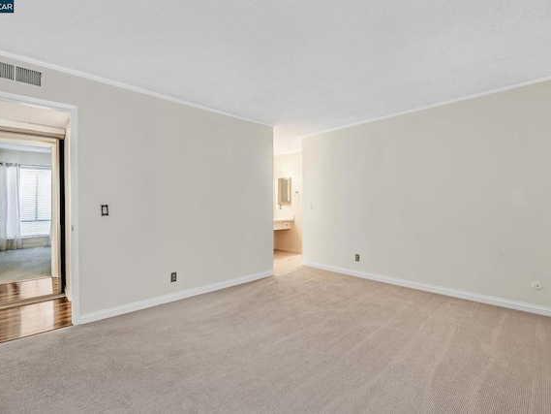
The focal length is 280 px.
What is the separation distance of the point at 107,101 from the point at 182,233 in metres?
1.74

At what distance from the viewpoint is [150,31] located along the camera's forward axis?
217 cm

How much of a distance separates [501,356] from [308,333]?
1569 mm

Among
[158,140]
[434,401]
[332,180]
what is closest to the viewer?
[434,401]

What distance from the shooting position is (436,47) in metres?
2.45

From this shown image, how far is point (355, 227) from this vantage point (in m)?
4.80

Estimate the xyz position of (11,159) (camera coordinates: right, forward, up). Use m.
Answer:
(-4.80, 5.00, 0.86)

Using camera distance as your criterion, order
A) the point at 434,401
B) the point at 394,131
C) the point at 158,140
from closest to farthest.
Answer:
1. the point at 434,401
2. the point at 158,140
3. the point at 394,131

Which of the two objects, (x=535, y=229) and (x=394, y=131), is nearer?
(x=535, y=229)

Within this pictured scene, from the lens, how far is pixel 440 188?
12.7 ft

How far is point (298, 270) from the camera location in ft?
17.1

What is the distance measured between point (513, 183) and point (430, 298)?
170 centimetres

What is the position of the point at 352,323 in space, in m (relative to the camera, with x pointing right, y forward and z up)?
(0.80, 2.91, -1.21)

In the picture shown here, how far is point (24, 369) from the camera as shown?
2072 millimetres

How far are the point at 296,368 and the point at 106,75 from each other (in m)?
3.34

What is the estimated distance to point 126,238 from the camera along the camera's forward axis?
10.4 ft

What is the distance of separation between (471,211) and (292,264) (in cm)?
319

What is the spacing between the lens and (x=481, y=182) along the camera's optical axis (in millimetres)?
3529

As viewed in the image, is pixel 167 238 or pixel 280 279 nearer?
pixel 167 238

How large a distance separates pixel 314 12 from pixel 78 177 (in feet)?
8.85

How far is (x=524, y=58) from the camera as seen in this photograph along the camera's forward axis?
2.66 metres

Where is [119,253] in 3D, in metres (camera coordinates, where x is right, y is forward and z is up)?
(-1.76, 3.12, -0.53)

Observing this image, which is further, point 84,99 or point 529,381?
point 84,99
